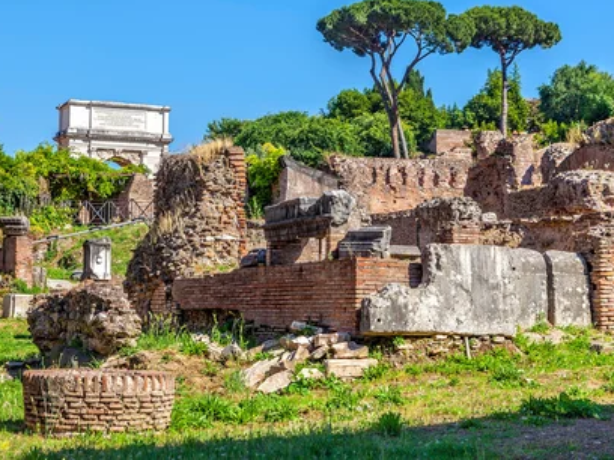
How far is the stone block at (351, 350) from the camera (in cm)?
1095.3
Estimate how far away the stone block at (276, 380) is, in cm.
1035.9
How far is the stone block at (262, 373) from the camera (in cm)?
1067.2
